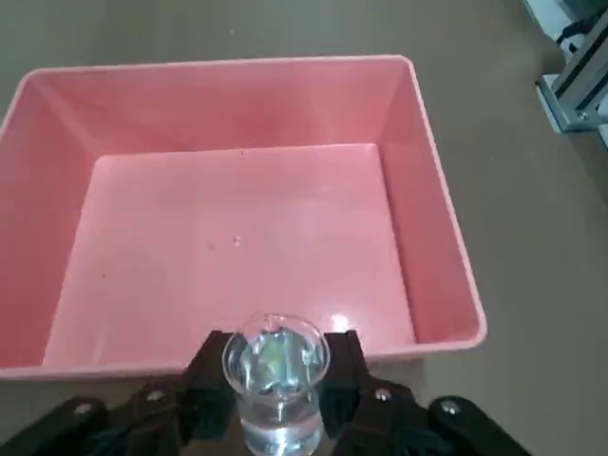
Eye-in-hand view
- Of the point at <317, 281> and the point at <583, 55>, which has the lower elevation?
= point at <317, 281>
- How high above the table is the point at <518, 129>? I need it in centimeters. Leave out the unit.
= 0.0
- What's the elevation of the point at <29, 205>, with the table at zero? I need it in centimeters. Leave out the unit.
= 6.1
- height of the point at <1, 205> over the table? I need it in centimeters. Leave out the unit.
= 8.4
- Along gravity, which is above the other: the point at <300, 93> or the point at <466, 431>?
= point at <466, 431>
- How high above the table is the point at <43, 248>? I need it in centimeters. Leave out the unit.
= 3.5
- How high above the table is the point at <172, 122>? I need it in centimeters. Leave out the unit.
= 4.3
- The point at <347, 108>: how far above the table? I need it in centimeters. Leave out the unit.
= 5.2
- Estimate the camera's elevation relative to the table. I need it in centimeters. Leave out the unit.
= 30.7
